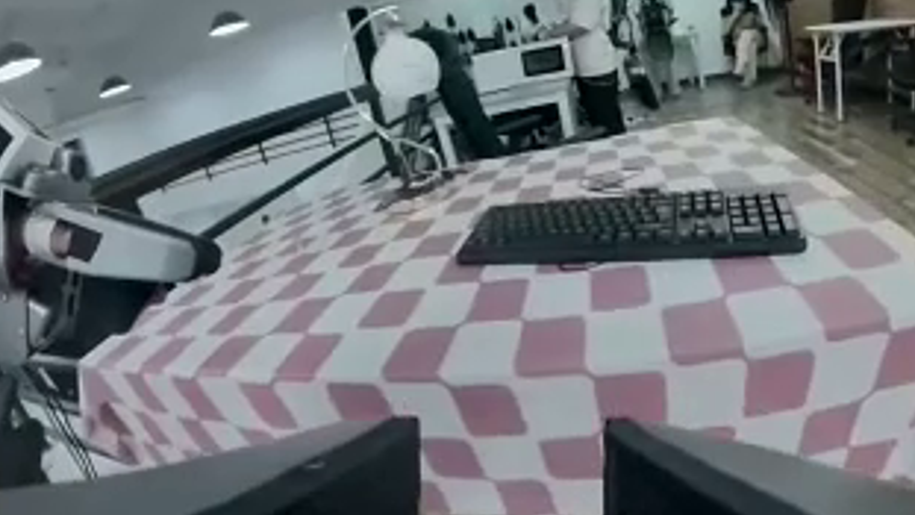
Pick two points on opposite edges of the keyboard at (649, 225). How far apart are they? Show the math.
True span ≈ 43.9 cm
Edge pixels: (468, 235), (797, 218)
Apparent span = √((797 - 468)² + (235 - 218)²) = 329 px
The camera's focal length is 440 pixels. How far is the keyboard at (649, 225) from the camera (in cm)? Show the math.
Depth = focal length × true span / apparent span = 440 × 43.9 / 329 = 58.7 cm
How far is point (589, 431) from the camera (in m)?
0.42
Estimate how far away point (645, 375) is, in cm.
37.9
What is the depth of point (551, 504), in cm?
49.0
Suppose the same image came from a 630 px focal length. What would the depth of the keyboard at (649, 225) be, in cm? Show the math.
Depth = focal length × true span / apparent span = 630 × 43.9 / 329 = 84.1 cm
